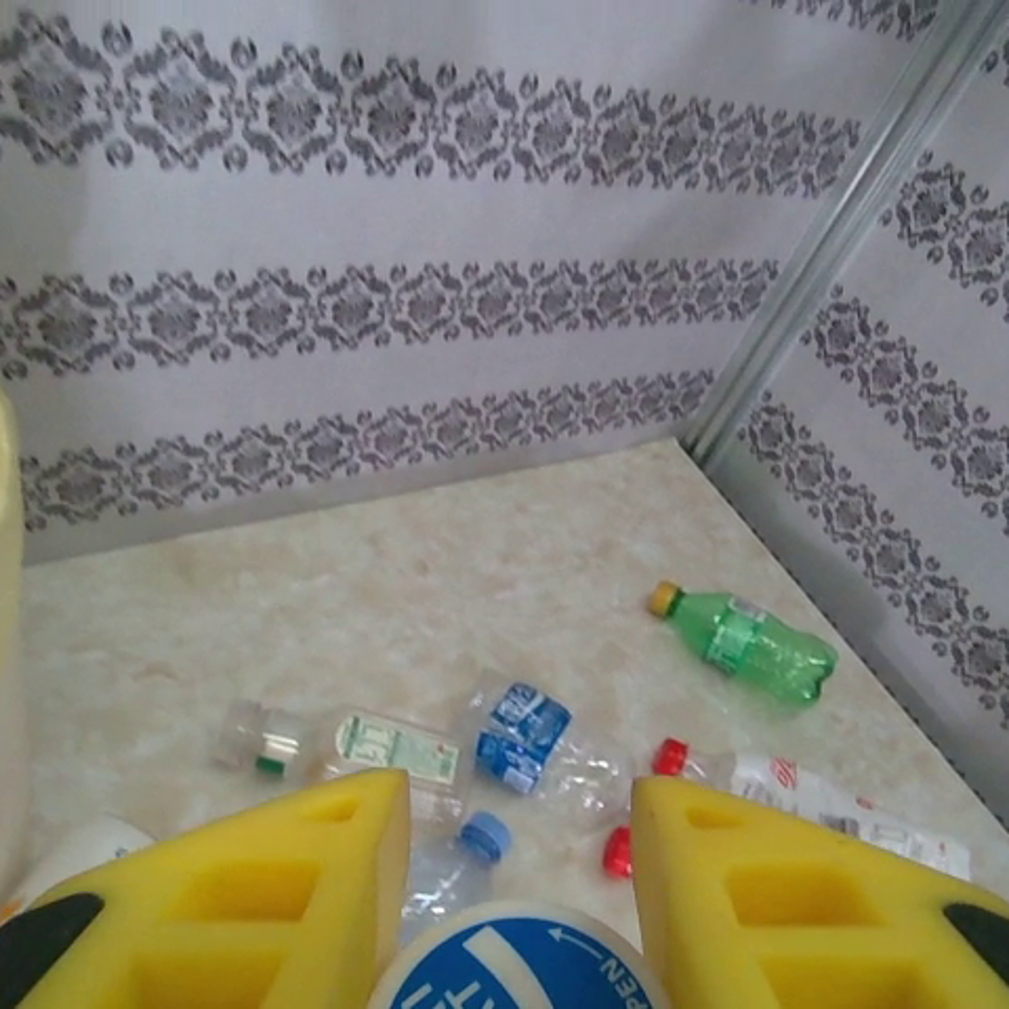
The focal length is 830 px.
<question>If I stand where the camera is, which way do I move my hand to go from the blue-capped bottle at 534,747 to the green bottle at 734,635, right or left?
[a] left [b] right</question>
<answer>b</answer>
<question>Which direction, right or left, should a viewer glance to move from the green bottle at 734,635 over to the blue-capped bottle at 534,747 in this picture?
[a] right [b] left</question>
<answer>b</answer>
